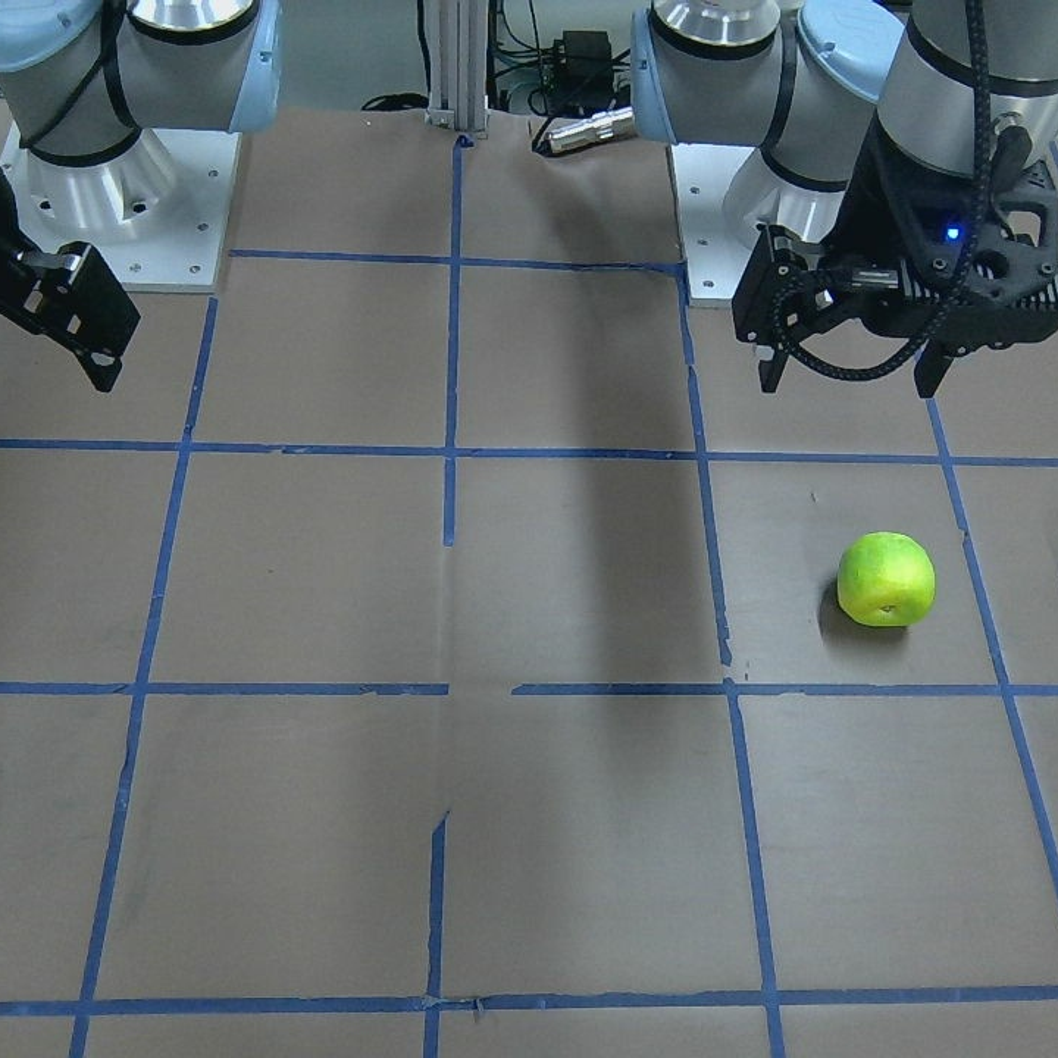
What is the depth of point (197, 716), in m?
0.83
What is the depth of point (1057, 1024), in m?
0.74
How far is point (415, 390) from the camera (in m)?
1.00
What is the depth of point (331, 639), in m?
0.87
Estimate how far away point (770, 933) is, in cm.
76.9
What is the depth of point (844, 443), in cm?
99.4
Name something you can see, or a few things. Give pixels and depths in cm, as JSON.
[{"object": "aluminium frame post", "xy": [457, 27], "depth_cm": 109.1}]
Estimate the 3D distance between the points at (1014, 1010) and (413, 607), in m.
0.56
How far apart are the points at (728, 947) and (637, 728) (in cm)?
17.8
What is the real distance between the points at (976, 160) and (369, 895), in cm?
62.5
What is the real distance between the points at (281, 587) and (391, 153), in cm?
55.5
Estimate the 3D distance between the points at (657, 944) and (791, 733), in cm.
20.3
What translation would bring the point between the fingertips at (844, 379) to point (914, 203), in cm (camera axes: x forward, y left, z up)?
-14.9, 1.5, 5.5
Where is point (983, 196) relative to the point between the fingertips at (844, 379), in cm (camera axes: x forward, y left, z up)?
-15.1, -1.5, 5.7
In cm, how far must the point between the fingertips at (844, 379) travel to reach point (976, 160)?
18.3
